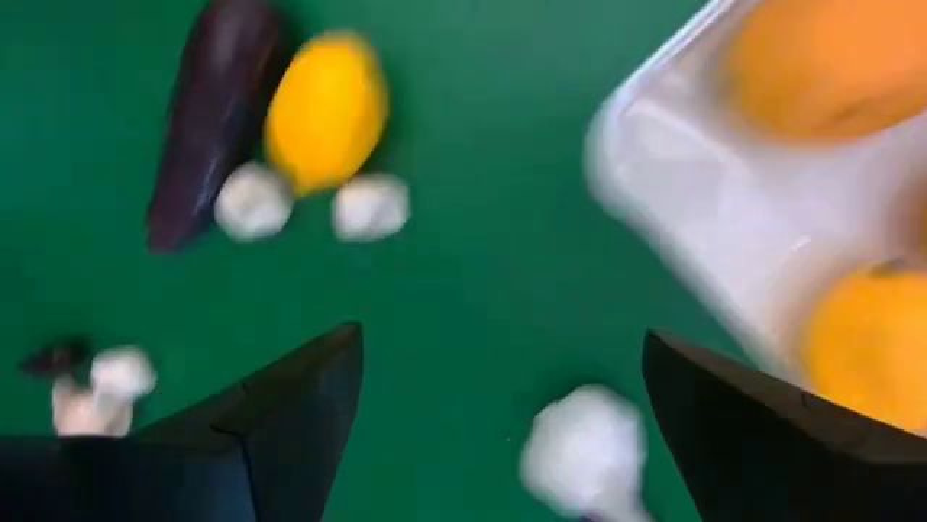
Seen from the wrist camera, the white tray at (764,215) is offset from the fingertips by 0.12 m right.
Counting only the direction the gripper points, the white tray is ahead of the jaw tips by 0.10 m.
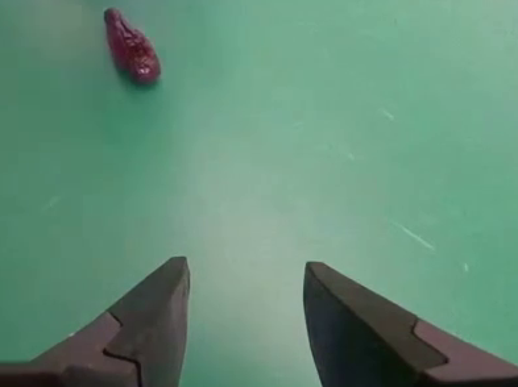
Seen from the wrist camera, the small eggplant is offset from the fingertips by 0.06 m left.
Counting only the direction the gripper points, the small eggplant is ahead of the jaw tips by 0.16 m.
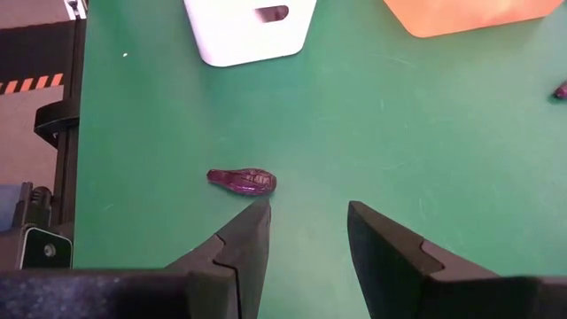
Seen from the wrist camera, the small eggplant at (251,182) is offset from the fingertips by 0.04 m left.
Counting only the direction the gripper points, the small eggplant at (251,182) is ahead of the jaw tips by 0.12 m.
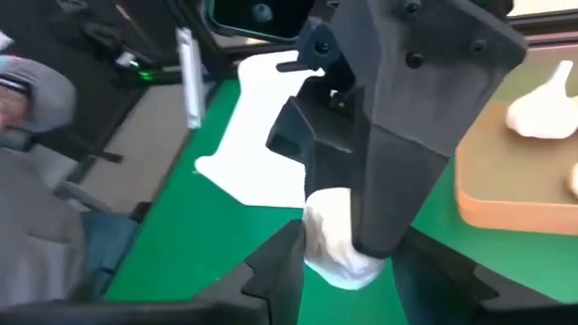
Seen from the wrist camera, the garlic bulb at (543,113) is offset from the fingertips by 0.22 m right.
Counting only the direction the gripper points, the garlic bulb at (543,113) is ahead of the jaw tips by 0.23 m.
